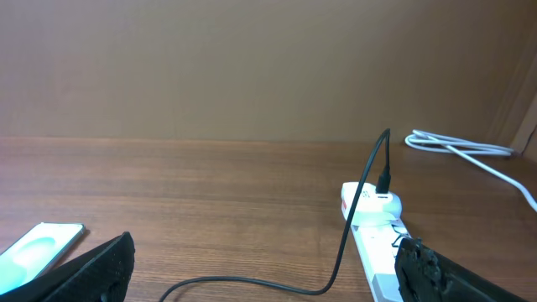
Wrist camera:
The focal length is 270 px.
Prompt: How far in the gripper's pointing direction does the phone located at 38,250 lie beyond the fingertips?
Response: Approximately 6.7 inches.

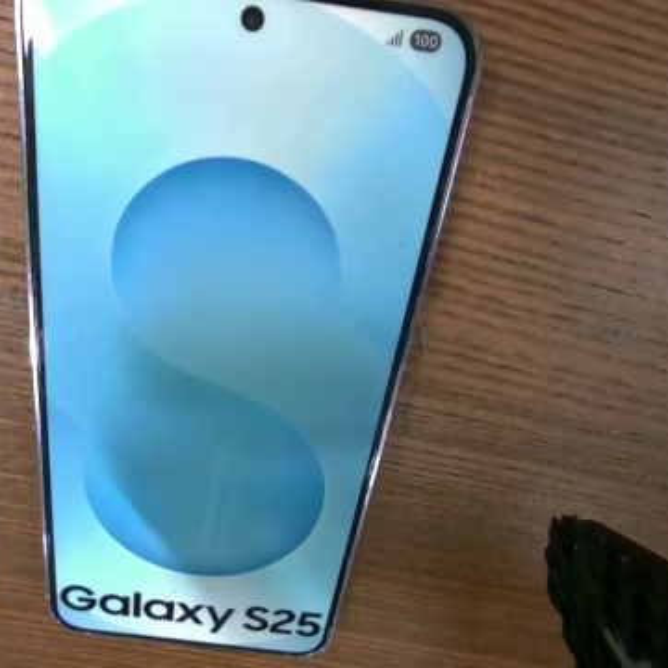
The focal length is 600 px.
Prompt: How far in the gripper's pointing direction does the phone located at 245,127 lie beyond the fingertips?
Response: Approximately 1.2 inches.

